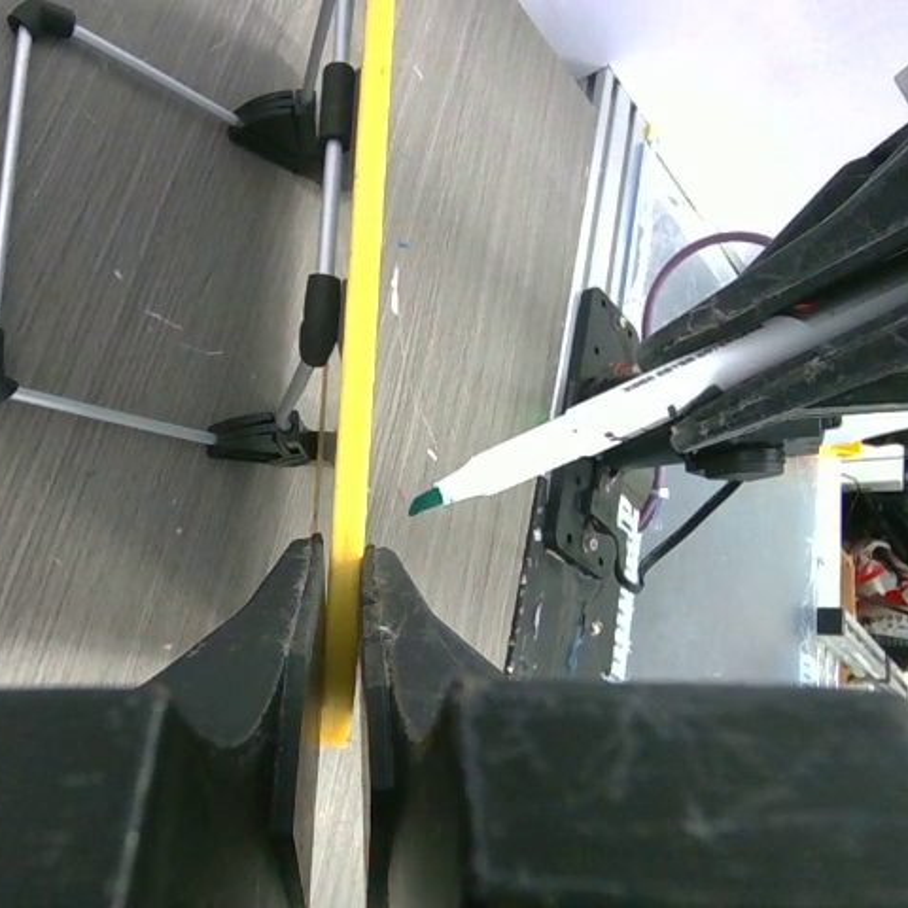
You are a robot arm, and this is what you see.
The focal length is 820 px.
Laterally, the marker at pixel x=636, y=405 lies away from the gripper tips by 6 centimetres right.
